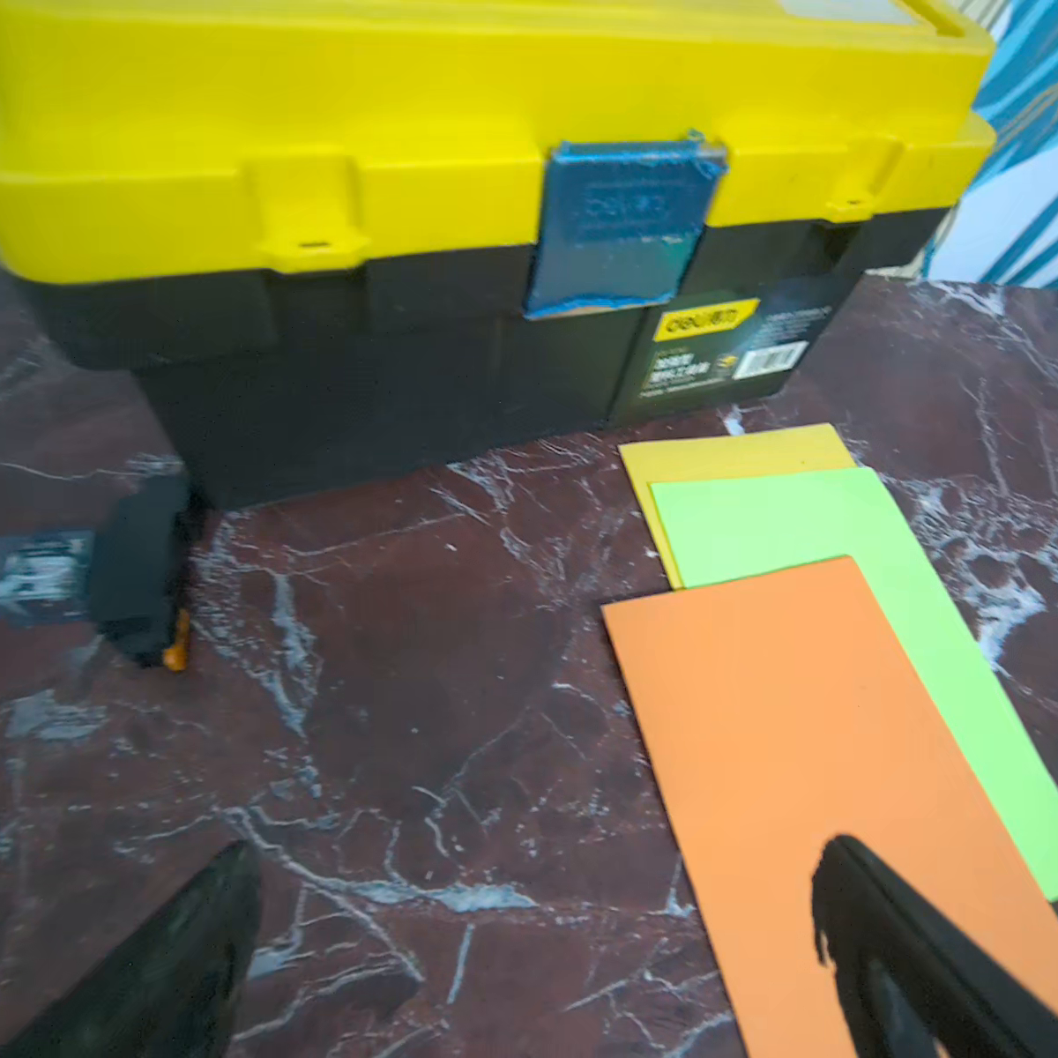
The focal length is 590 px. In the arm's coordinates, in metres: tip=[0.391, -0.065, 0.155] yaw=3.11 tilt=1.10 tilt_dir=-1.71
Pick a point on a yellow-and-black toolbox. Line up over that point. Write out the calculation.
Yellow-and-black toolbox: pixel (428, 182)
Going straight down, the gripper lands at: (460, 923)
Offset right in the picture ≈ -0.035 m
Offset up in the picture ≈ 0.155 m
Picture right, in the arm's axes = (cos(yaw), sin(yaw)) = (cos(3.11), sin(3.11)) = (-1.000, 0.032)
Picture up, in the arm's axes = (-sin(yaw), cos(yaw)) = (-0.032, -1.000)
Move = offset right × picture right + offset up × picture up = -0.035 × (-1.000, 0.032) + 0.155 × (-0.032, -1.000) = (0.030, -0.156) m
Target = tip + move = (0.391, -0.065) + (0.030, -0.156) = (0.421, -0.221) m
Length of the move = √(0.030² + (-0.156)²) = 0.159 m
Lined up before moving (within 0.02 m)? 0.159 ≥ 0.02, so no
